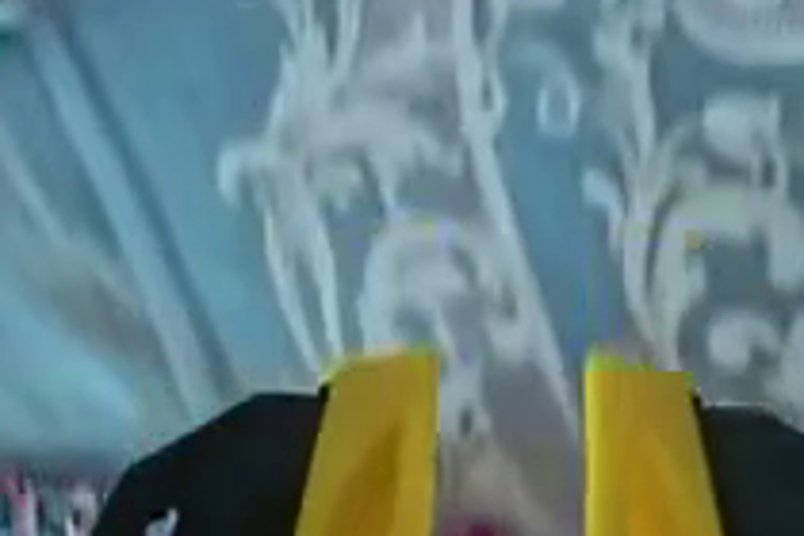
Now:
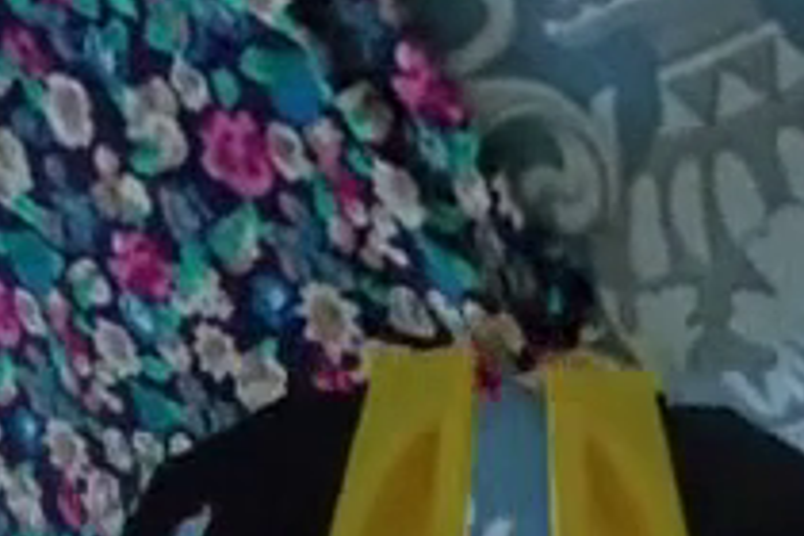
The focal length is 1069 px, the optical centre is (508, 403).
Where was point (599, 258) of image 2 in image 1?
out of view
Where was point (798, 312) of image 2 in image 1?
out of view
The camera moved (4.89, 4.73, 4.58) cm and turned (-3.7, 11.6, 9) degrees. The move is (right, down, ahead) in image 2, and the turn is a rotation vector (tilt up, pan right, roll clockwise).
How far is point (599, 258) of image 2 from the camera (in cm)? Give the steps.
Same point in image 1: out of view, so can't triangulate
Estimated depth: about 16.5 cm
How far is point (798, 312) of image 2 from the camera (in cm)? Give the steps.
Same point in image 1: out of view, so can't triangulate
Estimated depth: about 16.1 cm
